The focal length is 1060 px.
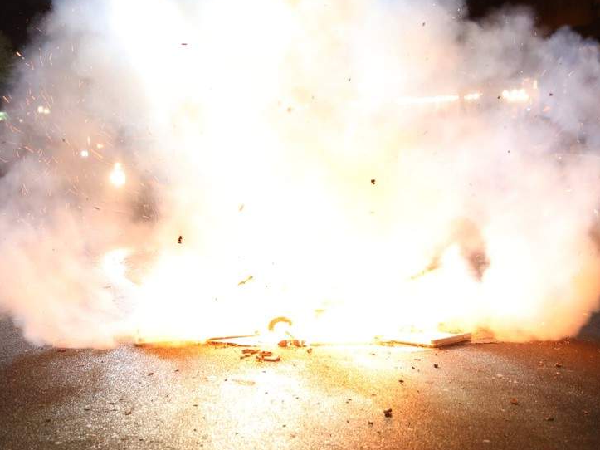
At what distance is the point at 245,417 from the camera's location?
6329 mm

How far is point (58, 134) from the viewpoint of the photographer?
638 inches

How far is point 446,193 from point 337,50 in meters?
1.87

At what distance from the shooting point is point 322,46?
11.0m

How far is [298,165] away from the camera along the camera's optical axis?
10.9 metres

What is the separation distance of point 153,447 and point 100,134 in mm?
10260

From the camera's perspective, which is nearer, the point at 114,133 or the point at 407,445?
the point at 407,445

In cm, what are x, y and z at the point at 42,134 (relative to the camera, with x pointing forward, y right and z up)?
(1598, -390, 136)

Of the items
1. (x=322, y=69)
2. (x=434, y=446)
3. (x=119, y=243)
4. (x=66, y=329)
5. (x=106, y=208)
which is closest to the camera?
(x=434, y=446)

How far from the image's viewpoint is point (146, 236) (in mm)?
15971

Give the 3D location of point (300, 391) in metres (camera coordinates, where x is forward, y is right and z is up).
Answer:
(7.00, 0.01, -1.11)

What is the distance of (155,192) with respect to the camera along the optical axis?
47.8 feet

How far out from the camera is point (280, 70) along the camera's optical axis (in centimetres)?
1101

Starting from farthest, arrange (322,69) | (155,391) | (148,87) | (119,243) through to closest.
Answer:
(119,243)
(148,87)
(322,69)
(155,391)

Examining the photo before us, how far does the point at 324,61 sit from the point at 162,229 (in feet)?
14.4

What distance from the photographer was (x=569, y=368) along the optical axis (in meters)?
7.85

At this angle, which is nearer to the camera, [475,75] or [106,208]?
[475,75]

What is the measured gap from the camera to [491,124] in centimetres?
1159

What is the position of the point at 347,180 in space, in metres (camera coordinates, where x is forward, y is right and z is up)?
(10.95, 0.49, 0.46)

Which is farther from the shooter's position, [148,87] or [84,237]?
[84,237]

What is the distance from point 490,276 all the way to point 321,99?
8.32ft

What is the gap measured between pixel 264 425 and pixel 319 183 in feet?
16.4

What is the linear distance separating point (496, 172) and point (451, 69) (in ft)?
3.97
